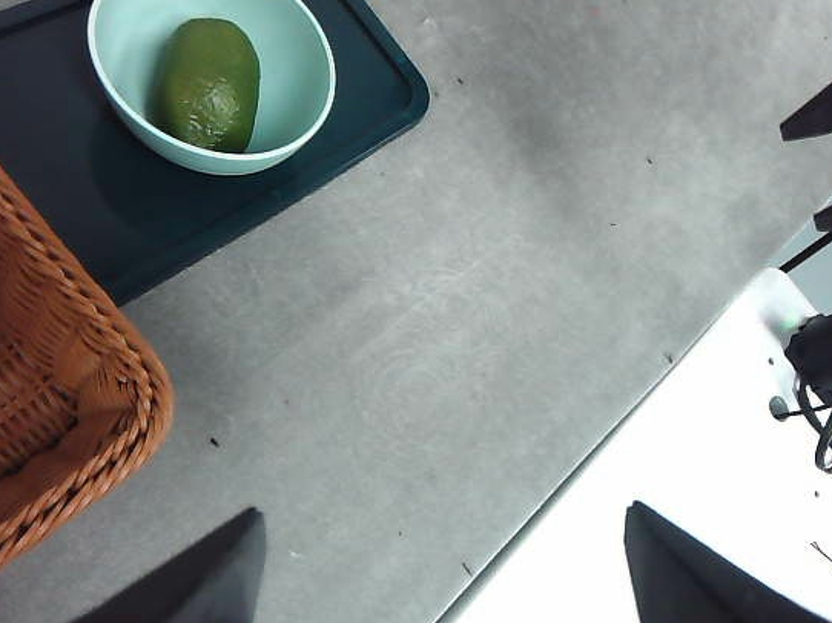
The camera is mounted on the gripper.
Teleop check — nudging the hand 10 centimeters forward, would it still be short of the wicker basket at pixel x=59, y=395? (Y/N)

Y

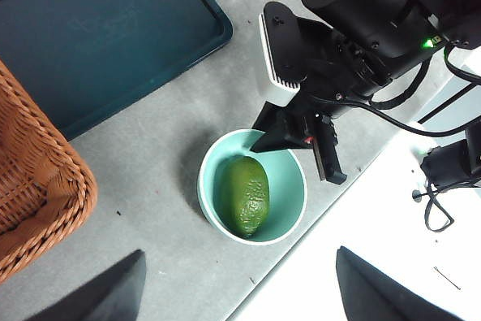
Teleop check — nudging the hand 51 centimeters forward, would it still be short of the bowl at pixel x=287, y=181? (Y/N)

N

